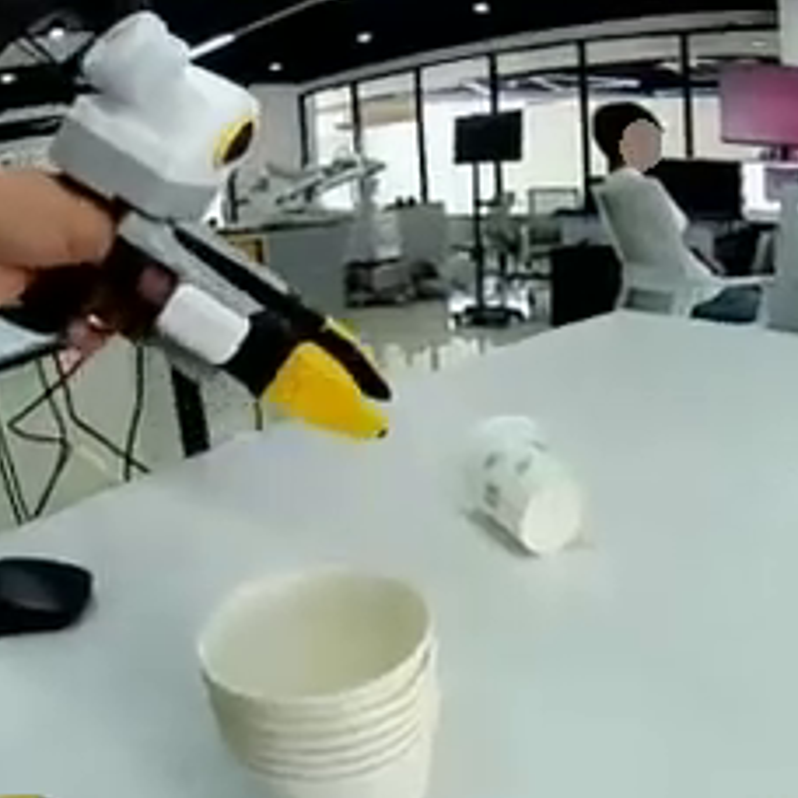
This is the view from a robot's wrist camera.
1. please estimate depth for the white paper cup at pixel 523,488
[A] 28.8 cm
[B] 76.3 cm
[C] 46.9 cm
[C] 46.9 cm
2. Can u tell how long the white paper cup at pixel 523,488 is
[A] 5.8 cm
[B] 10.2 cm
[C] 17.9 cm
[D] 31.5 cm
[B] 10.2 cm
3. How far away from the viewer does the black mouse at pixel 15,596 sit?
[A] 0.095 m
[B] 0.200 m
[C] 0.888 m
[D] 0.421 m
[D] 0.421 m
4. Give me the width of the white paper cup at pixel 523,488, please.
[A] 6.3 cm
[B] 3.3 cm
[A] 6.3 cm
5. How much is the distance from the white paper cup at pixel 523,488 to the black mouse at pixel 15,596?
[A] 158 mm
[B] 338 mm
[B] 338 mm
